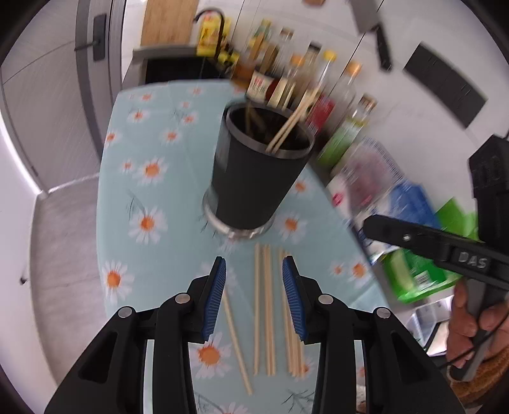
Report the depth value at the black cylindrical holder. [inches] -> 7.9in
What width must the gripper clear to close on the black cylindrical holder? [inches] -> 3.7in
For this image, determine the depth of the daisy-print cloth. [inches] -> 10.0in
